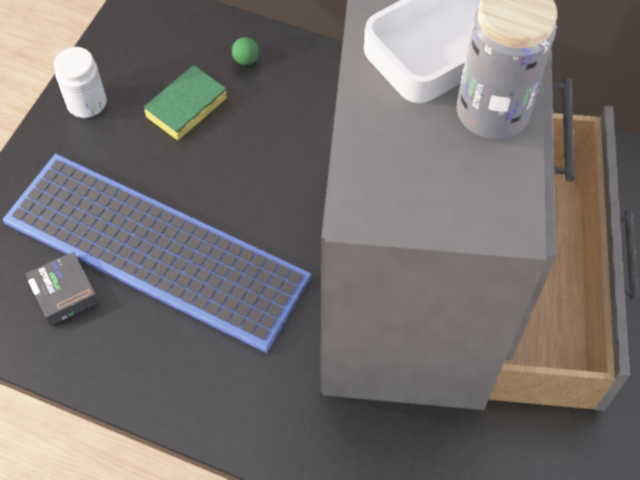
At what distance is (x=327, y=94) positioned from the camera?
5.090 feet

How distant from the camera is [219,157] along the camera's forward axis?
149.2cm

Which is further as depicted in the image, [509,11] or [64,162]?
[64,162]

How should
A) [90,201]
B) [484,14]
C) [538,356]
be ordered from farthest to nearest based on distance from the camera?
[90,201] → [538,356] → [484,14]

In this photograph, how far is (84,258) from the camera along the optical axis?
1390 mm

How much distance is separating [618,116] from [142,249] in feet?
3.184

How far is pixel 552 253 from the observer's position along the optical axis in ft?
3.129

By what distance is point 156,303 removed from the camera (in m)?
1.371

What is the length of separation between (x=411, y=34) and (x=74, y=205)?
602 millimetres

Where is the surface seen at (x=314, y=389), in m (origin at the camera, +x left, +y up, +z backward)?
(0.007, -0.197, -1.308)

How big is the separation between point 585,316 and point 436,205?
0.473 metres

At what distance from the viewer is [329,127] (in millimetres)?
1520

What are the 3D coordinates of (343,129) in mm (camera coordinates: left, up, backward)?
(-24, 113, -1015)

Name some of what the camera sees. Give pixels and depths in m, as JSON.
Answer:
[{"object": "keyboard", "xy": [160, 251], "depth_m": 1.392}, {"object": "jar", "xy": [80, 82], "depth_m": 1.455}]

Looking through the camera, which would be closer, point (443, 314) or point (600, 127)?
point (443, 314)

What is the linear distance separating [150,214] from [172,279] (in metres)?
0.112

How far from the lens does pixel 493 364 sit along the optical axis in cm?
116.4

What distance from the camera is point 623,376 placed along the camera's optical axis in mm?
1184
